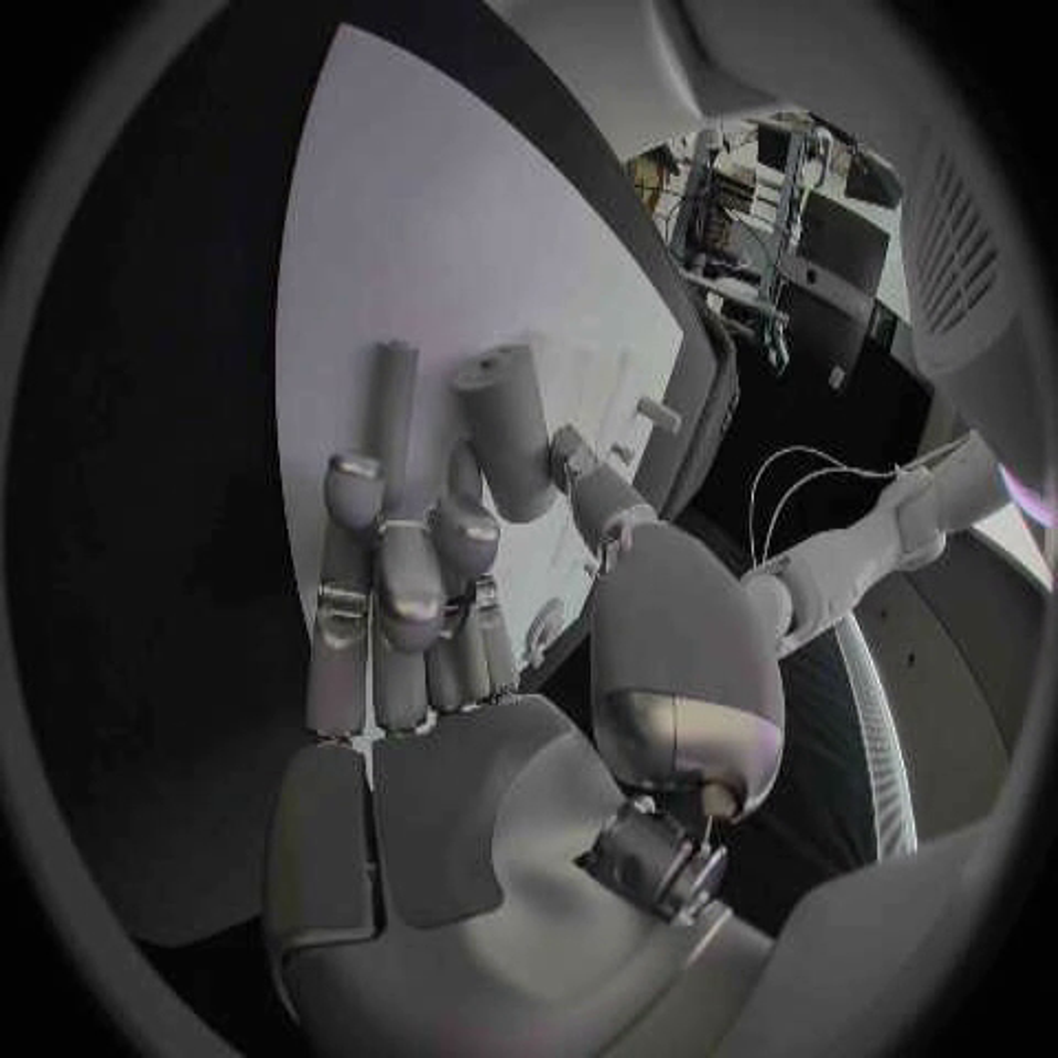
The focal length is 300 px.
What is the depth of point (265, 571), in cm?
9.2
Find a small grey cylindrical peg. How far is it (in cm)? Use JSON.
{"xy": [497, 391], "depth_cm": 10.3}
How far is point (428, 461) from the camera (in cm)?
12.7
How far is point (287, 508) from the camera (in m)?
0.087
